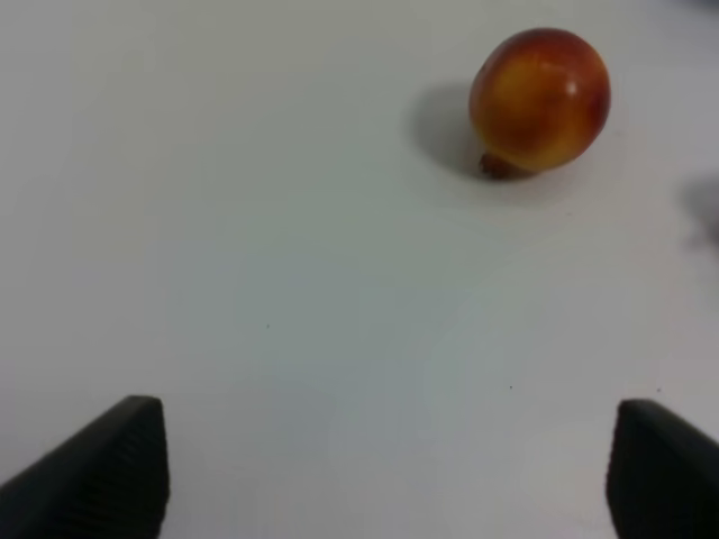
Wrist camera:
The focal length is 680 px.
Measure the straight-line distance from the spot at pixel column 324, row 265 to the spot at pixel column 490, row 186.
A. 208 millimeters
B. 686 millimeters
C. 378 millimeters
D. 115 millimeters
D
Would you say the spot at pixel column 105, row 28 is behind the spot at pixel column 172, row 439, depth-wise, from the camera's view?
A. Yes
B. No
A
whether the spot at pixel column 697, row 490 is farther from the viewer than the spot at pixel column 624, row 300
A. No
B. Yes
A
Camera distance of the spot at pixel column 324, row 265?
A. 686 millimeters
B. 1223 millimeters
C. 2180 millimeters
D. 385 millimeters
D
